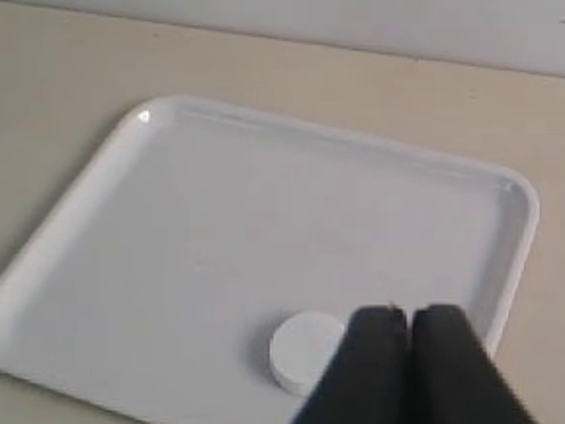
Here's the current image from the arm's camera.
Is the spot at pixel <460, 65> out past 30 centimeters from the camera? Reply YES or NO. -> YES
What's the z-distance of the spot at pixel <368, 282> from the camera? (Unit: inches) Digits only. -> 21.0
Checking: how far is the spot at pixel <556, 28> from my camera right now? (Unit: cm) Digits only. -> 57.9
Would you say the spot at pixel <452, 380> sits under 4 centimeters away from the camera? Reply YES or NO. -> NO
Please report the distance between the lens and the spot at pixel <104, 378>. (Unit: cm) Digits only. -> 51.5
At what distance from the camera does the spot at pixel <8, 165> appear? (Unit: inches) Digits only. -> 24.3
